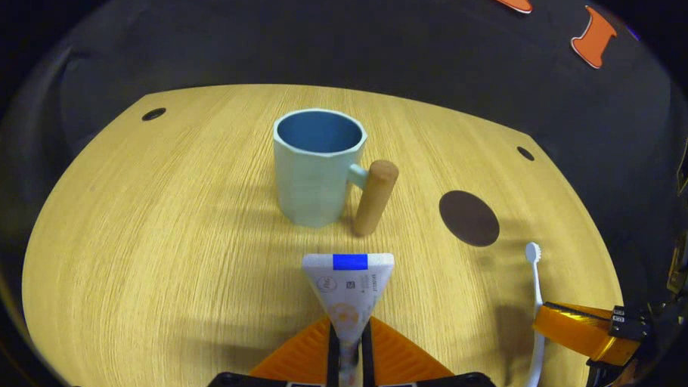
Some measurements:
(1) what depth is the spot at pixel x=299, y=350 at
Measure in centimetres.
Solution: 9.3 centimetres
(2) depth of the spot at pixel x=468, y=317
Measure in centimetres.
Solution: 19.6 centimetres
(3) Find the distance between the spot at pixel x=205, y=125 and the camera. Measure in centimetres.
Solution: 36.9 centimetres
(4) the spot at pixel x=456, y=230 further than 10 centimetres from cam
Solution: Yes
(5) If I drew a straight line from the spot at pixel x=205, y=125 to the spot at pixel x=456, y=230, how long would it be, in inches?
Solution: 17.5 inches
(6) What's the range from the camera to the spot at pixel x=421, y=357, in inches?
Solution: 3.3 inches
